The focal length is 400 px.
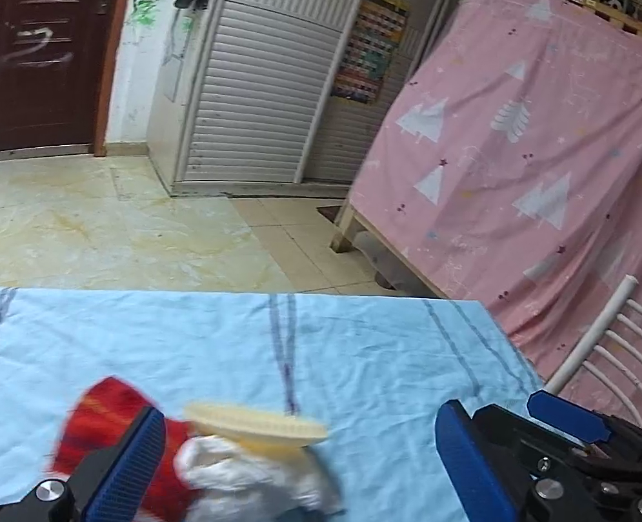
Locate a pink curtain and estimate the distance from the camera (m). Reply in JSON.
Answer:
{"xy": [586, 176], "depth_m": 1.148}

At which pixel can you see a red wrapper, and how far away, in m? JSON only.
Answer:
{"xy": [102, 415], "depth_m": 0.164}

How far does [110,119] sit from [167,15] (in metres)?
0.721

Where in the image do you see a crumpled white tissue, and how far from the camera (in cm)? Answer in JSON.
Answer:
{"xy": [251, 486], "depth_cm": 15.4}

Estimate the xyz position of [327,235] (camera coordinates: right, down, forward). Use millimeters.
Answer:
(35, -139, 2129)

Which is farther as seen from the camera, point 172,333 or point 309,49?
point 309,49

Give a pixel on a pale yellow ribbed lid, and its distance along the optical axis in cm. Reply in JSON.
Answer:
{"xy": [254, 424], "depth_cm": 17.8}

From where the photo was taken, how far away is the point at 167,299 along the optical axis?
10.84 inches

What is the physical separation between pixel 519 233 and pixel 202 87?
4.918ft

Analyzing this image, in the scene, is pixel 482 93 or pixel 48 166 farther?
pixel 48 166

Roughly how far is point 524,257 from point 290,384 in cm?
127.9

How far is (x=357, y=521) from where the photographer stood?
18.3 cm

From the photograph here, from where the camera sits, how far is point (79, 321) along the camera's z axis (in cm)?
22.8

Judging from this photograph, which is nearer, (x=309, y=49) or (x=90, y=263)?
(x=90, y=263)

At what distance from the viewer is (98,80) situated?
1876 mm

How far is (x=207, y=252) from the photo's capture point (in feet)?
5.422

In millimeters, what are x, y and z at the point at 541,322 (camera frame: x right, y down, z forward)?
(777, 194, 1230)

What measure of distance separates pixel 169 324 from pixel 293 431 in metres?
0.124

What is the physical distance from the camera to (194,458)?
148mm

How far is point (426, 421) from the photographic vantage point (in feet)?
0.860

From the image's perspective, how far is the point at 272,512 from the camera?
0.161 meters
